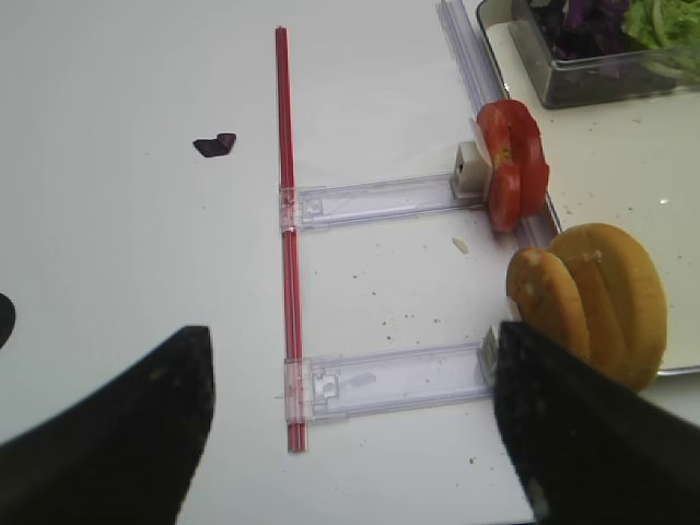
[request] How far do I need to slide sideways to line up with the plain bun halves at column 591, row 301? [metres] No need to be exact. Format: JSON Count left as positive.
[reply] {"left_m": -0.12}
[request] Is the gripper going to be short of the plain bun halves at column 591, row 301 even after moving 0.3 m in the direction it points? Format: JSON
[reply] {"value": false}
